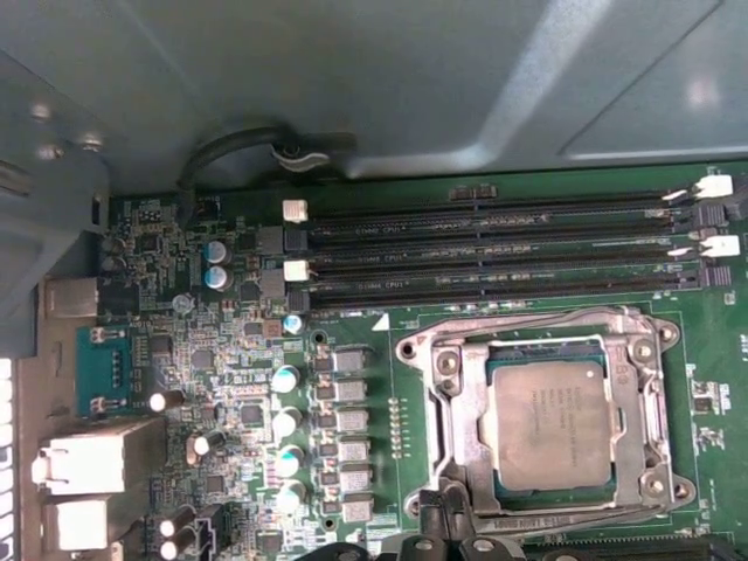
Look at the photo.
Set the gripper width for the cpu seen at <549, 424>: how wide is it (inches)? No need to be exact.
2 inches
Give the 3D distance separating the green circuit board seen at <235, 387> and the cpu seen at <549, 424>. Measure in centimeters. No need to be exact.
11 centimeters
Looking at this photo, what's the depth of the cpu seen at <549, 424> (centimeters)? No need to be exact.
16 centimeters
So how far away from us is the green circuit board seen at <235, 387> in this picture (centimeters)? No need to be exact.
17 centimeters
